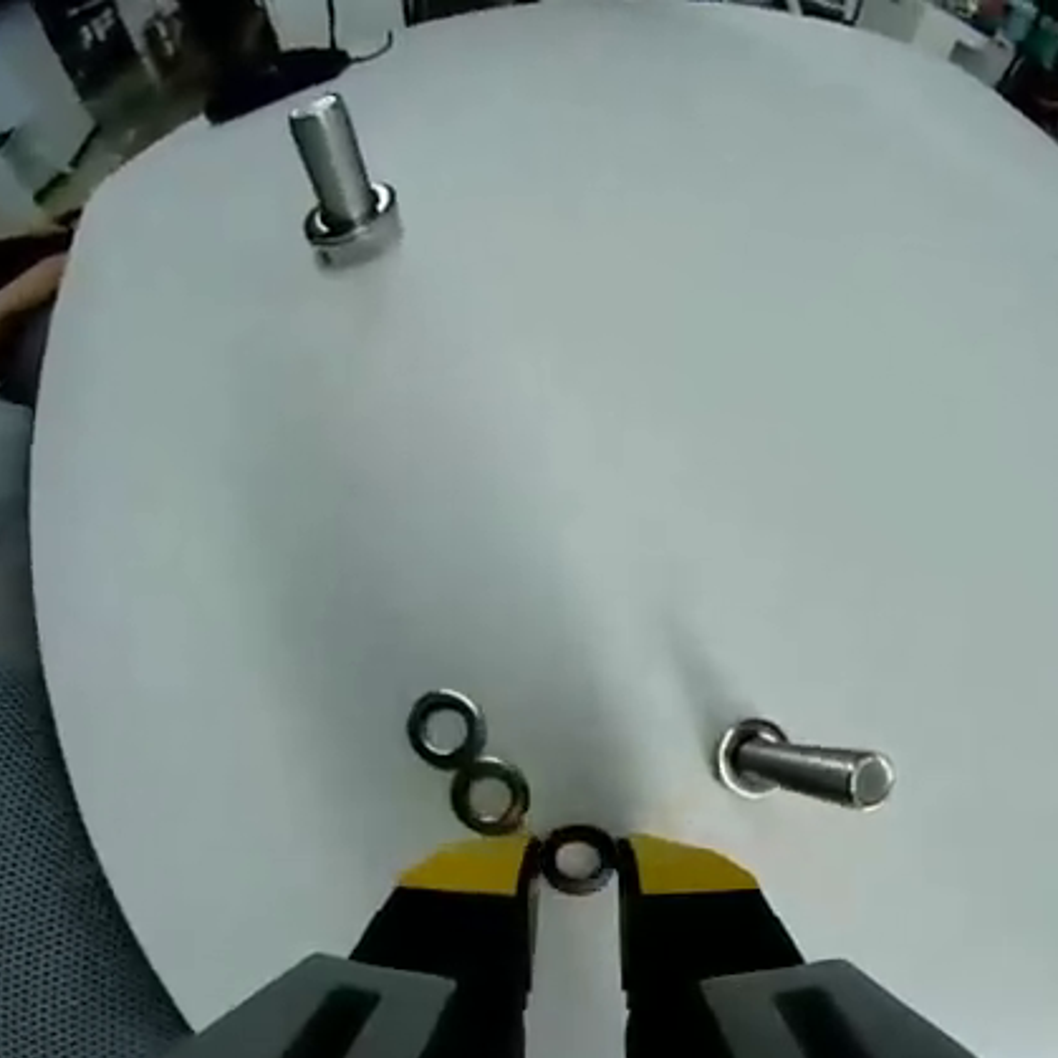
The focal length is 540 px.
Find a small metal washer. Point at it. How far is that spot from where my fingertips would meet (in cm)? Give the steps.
Where the fingertips would meet: at (599, 820), depth ≈ 12.8 cm
Small metal washer: at (486, 768), depth ≈ 12.6 cm
Forward = object depth − fingertip depth = 12.6 − 12.8 = -0.2 cm
Right of the fingertips ≈ -2.8 cm
Down from the fingertips ≈ -1.5 cm
Distance = √(forward² + right² + down²) = √((-0.2)² + (-2.8)² + (-1.5)²) = 3.2 cm
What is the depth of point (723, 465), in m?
0.14
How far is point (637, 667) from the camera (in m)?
0.13
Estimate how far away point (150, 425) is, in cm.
14.8
